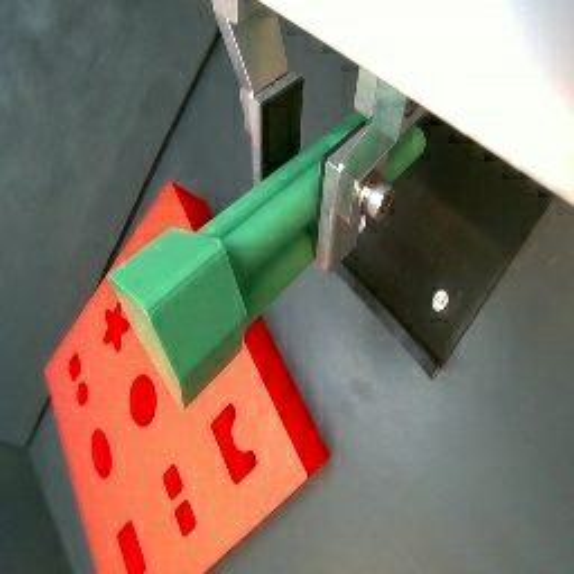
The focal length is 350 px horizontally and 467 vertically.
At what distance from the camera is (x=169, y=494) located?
30.2 cm

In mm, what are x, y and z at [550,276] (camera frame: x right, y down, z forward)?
(181, -6, 232)

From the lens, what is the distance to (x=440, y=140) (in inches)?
10.30

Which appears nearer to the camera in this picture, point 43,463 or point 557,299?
point 557,299

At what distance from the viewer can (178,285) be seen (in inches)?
3.64

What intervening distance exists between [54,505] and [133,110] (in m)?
0.380

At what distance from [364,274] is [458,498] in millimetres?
139

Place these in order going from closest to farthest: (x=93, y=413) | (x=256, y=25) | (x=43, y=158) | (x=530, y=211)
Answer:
(x=256, y=25), (x=530, y=211), (x=93, y=413), (x=43, y=158)

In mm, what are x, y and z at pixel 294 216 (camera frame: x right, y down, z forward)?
(5, -20, 130)

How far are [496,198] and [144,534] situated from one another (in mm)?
348

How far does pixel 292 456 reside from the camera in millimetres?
252

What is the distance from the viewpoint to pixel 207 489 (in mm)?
282

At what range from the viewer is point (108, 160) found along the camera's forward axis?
38.7 centimetres

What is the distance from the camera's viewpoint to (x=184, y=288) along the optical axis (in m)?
0.093

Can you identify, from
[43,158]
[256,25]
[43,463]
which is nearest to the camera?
[256,25]

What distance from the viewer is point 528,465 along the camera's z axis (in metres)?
0.230

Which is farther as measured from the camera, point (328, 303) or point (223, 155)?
point (223, 155)

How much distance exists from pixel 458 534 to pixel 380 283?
0.144 meters

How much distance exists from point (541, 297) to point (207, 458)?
260 millimetres

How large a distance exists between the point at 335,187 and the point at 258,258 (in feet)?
0.104

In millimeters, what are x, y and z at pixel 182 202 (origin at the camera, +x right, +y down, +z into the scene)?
(-90, -60, 322)

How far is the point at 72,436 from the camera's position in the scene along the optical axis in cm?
36.2

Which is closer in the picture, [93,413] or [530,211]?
[530,211]
